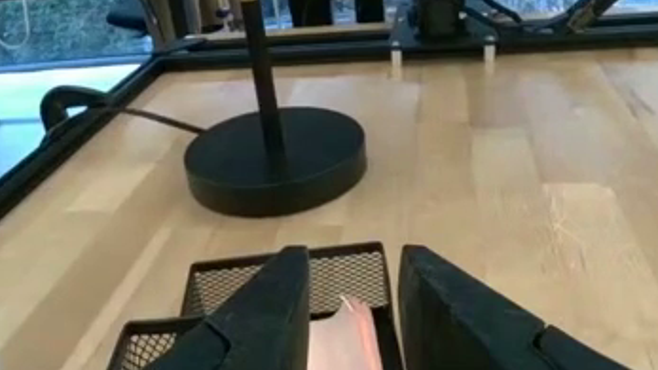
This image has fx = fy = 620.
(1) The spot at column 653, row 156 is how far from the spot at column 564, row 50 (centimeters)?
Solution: 26.5
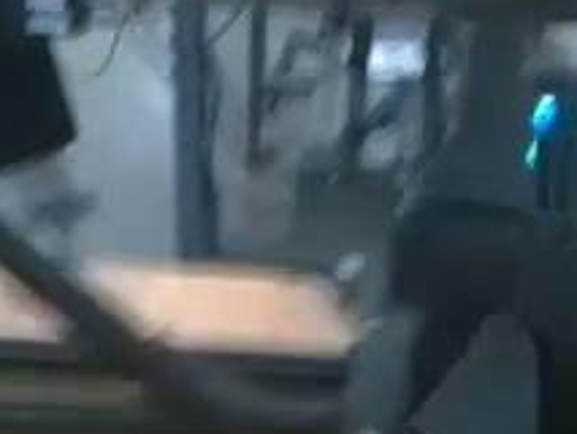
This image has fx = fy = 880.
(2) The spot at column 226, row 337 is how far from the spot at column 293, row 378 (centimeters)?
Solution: 6.7
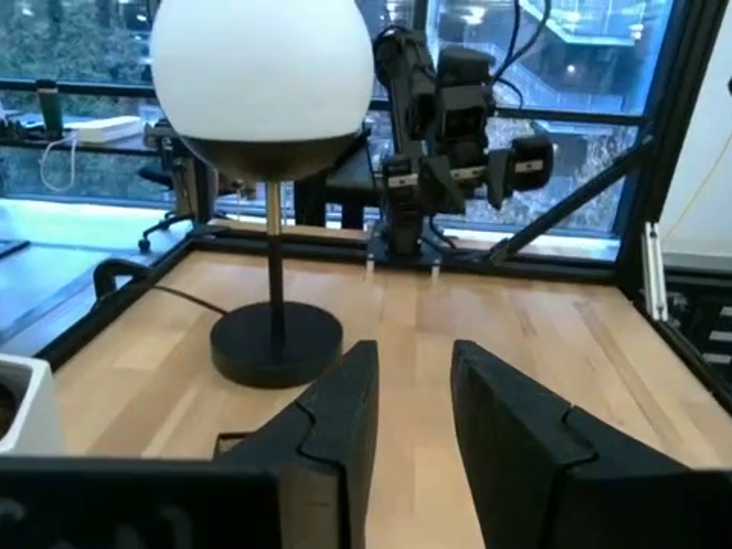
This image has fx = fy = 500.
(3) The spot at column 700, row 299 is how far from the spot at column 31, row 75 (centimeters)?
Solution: 364.3
